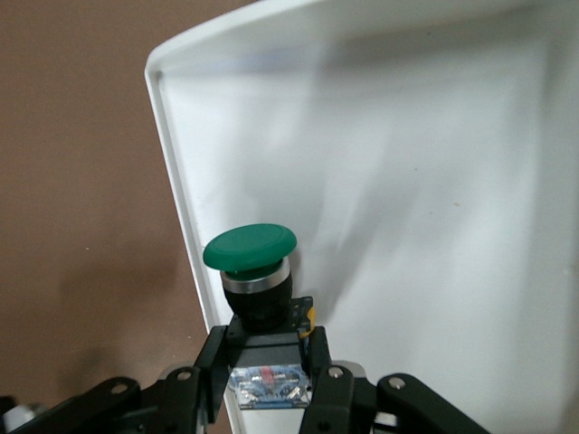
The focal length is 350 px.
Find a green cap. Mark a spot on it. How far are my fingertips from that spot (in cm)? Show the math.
Where the fingertips would meet: pixel (268, 345), depth ≈ 16.4 cm
Green cap: pixel (254, 246), depth ≈ 14.9 cm
Ahead = object depth - fingertip depth = 14.9 - 16.4 = -1.5 cm
Right of the fingertips ≈ -0.5 cm
Down from the fingertips ≈ -4.8 cm
Distance = √(ahead² + right² + down²) = √((-1.5)² + (-0.5)² + (-4.8)²) = 5.1 cm
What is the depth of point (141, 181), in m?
0.253
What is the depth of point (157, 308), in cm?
28.3
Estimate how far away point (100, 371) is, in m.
0.304
